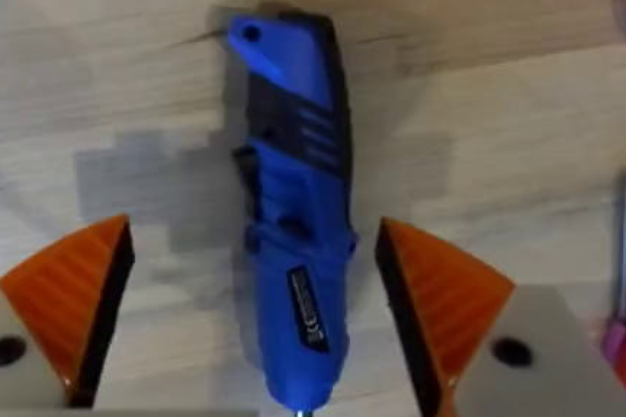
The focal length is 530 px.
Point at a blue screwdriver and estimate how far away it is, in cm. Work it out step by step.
Pixel: (292, 159)
Endpoints: (249, 223), (349, 218)
Size in the image = √((349 - 249)² + (223 - 218)²) = 100 px
Actual size ≈ 4.6 cm
Depth = focal length · actual size / size in the image = 530 · 4.6 / 100 = 24.4 cm
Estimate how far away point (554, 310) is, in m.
0.14
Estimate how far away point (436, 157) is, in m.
0.28
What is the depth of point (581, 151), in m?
0.29
